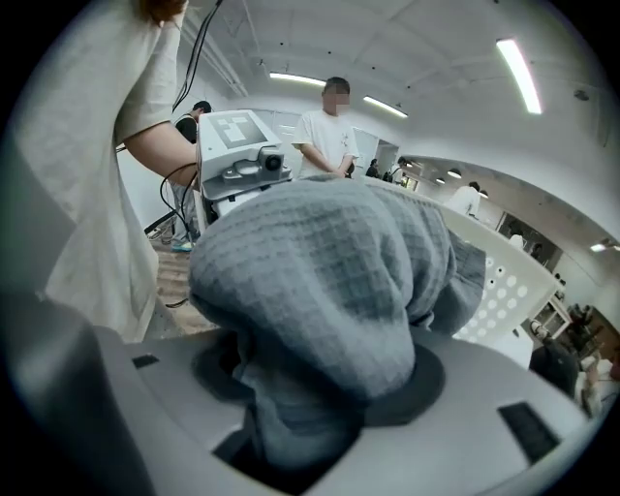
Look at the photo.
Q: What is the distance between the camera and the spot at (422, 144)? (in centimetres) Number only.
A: 338.5
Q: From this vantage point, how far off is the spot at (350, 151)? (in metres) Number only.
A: 1.033
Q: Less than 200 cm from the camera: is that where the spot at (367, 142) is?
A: nope
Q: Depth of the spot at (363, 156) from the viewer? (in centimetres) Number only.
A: 435.3
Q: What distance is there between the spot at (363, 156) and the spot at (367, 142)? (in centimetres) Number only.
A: 48.0
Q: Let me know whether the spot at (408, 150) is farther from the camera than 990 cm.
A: nope
